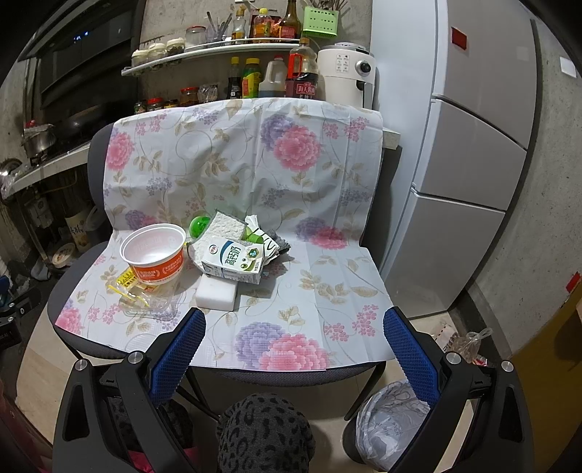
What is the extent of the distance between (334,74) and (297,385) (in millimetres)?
863

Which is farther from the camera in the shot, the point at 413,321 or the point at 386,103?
the point at 413,321

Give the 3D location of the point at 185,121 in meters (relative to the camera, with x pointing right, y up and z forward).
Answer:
(-0.260, 0.306, 0.434)

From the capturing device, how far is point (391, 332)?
99 mm

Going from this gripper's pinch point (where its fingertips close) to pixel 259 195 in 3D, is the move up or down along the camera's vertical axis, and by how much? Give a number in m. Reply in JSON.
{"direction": "up", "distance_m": 0.165}

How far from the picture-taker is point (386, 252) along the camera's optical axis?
70.8 cm

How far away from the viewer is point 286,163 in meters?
0.505

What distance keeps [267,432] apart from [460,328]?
1.082 m

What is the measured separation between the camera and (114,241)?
51.4 cm

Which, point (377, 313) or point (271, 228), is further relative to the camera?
point (271, 228)

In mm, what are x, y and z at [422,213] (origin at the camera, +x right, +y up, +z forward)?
(362, 97, 547)

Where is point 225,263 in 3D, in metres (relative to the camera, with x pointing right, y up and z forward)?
(-0.118, -0.027, 0.379)

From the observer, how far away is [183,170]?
47.4 centimetres

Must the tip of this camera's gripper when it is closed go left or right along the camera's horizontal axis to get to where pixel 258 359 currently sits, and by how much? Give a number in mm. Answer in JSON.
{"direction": "left", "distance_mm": 55}

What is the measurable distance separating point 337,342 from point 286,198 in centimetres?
35.5

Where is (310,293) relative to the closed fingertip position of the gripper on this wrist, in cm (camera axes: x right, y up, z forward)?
(3.2, -5.2, 30.6)

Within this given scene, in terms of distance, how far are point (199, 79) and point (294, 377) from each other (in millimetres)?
1082

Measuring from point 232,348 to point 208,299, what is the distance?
0.315ft

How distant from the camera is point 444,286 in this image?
2.569 feet

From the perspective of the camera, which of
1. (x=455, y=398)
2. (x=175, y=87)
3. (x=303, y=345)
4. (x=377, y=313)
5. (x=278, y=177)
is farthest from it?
(x=175, y=87)

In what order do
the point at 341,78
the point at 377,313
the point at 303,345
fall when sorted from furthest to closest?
1. the point at 341,78
2. the point at 377,313
3. the point at 303,345

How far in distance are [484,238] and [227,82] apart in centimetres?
121.0

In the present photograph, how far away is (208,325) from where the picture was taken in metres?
0.350

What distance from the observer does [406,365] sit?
80 millimetres

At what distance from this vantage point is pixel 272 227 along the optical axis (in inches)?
23.28

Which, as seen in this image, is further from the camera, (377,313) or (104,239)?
(104,239)

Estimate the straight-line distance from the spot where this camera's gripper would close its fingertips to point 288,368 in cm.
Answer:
23.1
